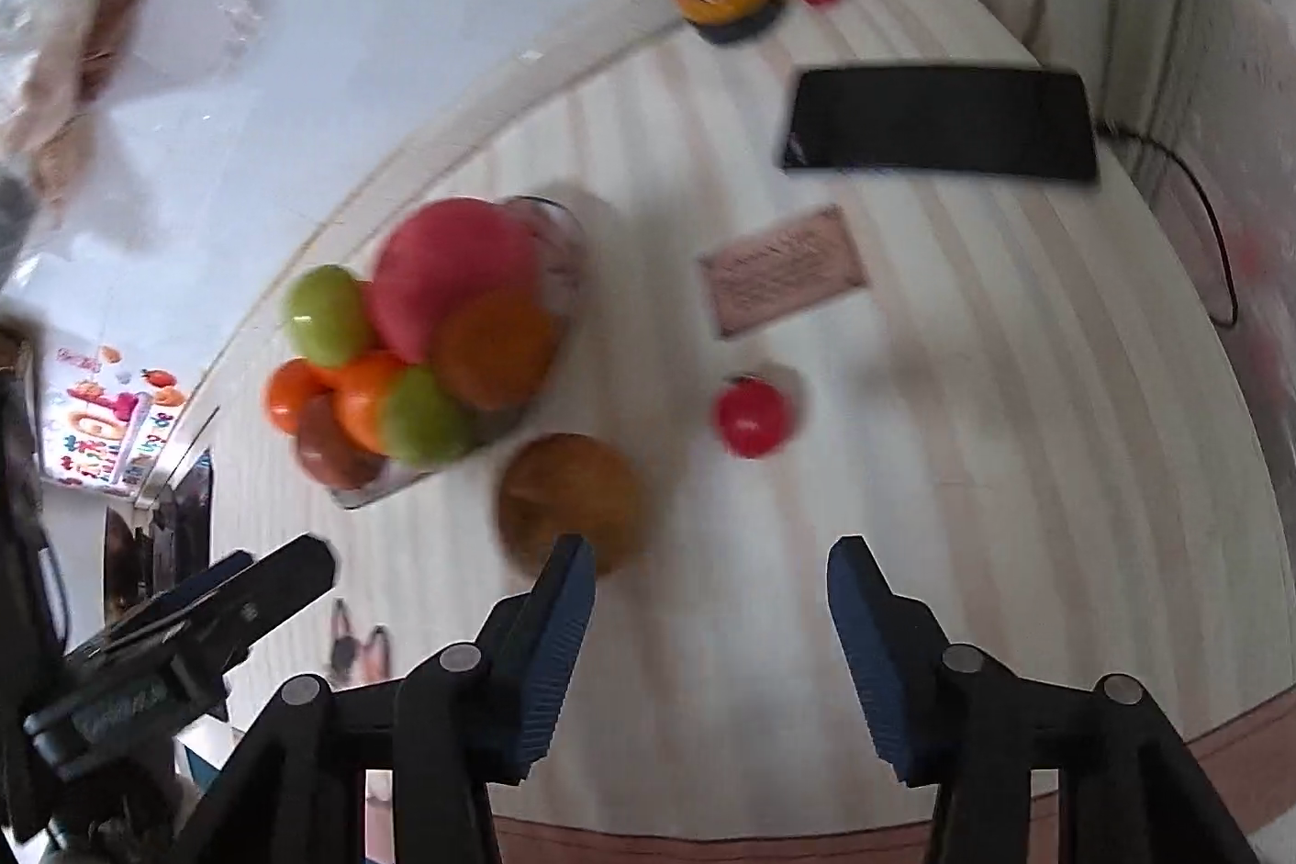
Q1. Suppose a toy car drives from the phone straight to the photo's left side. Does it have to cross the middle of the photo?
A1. yes

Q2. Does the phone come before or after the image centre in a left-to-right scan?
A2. after

